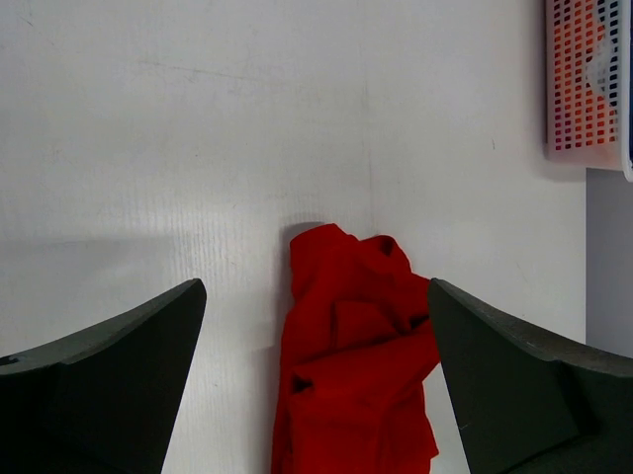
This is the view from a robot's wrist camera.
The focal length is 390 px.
Question: Am I, at my fingertips, closer than 430 millimetres to the red cloth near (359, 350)? (yes/no)
Answer: Yes

